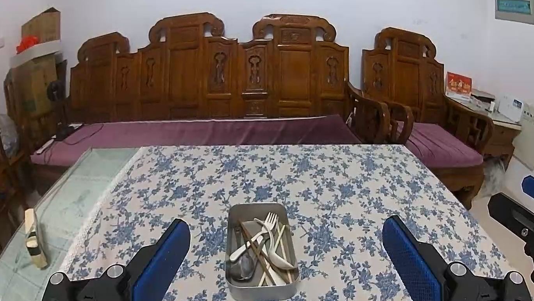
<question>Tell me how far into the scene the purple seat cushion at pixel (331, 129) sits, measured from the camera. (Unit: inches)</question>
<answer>52.2 in.</answer>
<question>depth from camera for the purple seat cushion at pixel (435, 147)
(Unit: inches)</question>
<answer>44.0 in.</answer>
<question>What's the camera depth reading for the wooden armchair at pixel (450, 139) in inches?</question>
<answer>50.1 in.</answer>
